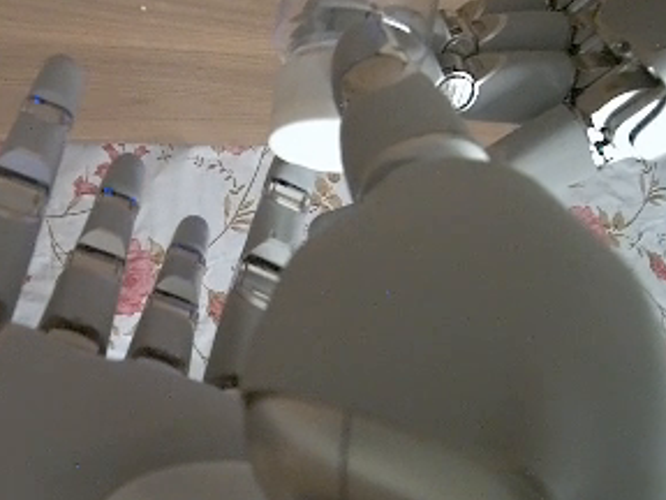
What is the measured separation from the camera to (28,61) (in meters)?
0.38

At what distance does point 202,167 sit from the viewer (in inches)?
22.78

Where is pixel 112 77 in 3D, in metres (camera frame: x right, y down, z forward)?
(-0.196, -0.143, 0.426)

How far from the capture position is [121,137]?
523 millimetres

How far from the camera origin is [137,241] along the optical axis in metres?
0.53

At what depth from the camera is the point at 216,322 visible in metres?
0.55

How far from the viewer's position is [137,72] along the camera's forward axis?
42.8 centimetres

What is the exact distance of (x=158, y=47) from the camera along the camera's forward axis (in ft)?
1.32

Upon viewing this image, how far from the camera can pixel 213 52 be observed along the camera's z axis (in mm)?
425

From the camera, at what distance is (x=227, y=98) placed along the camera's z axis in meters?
0.50
